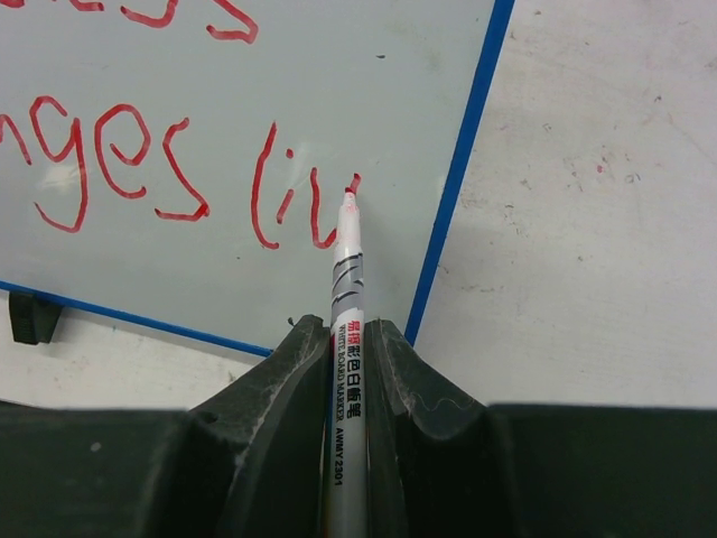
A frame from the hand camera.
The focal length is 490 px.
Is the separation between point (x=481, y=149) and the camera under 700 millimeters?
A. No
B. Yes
B
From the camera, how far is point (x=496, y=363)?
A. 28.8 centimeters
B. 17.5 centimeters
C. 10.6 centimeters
A
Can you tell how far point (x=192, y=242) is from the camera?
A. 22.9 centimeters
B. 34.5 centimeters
A
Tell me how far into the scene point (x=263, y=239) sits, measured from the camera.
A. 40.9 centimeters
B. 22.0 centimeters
B
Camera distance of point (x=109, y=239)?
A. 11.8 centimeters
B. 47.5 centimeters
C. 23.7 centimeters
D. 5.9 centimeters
C
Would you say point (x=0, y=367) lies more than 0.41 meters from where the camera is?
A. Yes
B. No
B
